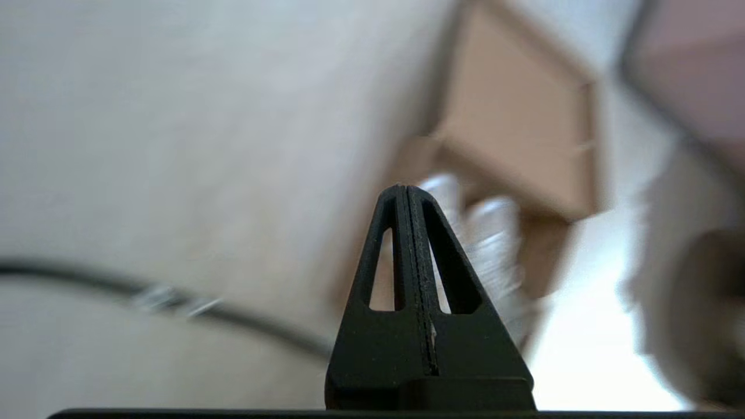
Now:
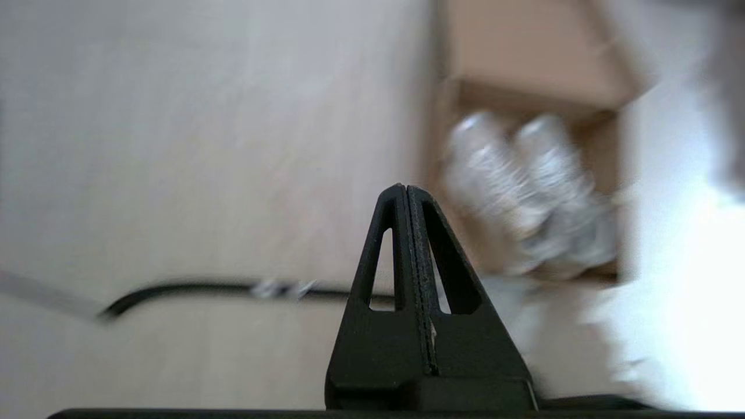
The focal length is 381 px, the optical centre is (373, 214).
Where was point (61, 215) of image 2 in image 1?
out of view
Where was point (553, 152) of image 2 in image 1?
[498, 237]
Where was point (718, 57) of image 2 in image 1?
[662, 183]
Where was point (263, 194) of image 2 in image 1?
[182, 191]
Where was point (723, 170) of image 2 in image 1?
[627, 285]
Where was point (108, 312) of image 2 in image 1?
out of view
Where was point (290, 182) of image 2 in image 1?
[218, 186]
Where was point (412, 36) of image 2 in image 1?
[406, 65]
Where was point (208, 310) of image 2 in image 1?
[74, 307]
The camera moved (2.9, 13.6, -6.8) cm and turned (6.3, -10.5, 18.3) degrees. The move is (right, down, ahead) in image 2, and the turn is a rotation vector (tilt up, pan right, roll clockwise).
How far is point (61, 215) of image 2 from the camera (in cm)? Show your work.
Match in image 1: out of view, so can't triangulate
Depth ~ 59.1 cm
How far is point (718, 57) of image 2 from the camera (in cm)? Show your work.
Match in image 1: (662, 183)
Lens distortion: small
Corrected for the turn = (662, 183) rotated by (-6.3, 10.5, -18.3) degrees = (760, 107)
Parallax in y = 107 - 57 = 50 px
Pixels from centre = 107 - 214 = -107 px
Depth = (focal length * move down - pixels from centre * move ahead) / parallax = (381 * 13.6 - (-107) * (-6.8)) / 50 = (5181.6 - 727.6) / 50 = 4454 / 50 = 89.1 cm
